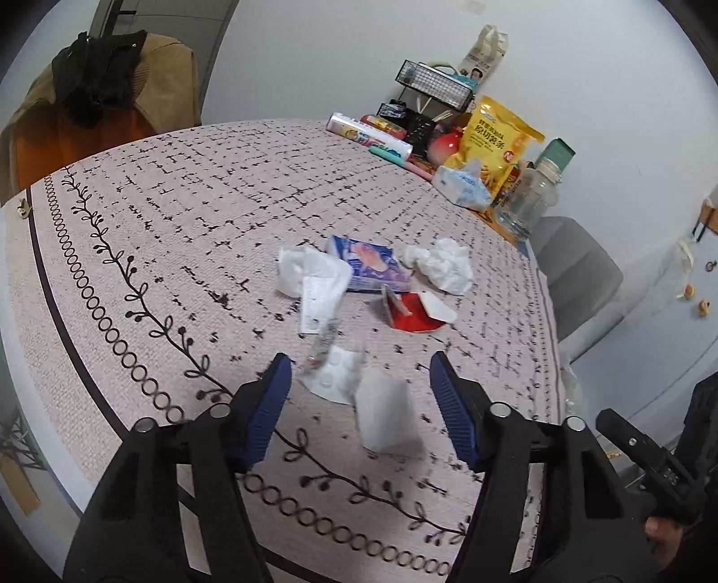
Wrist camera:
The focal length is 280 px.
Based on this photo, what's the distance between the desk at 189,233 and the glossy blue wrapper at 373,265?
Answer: approximately 16.1 cm
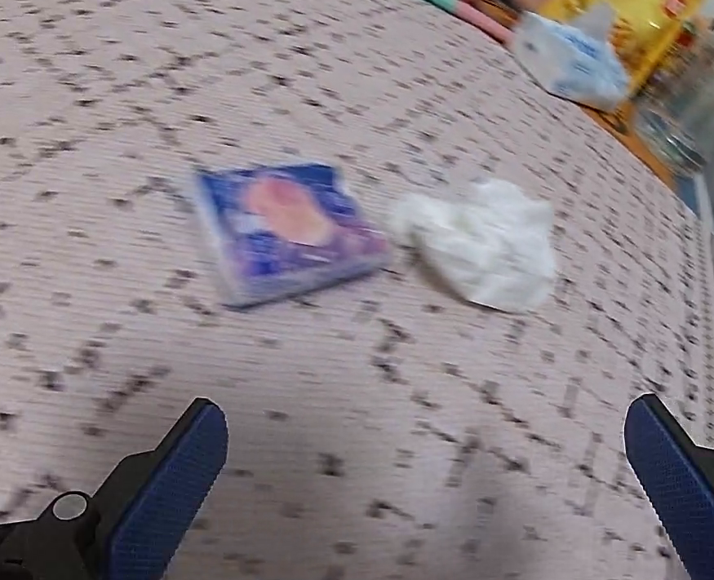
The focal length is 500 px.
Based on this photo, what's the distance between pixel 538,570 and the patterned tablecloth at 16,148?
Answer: approximately 27.0 cm
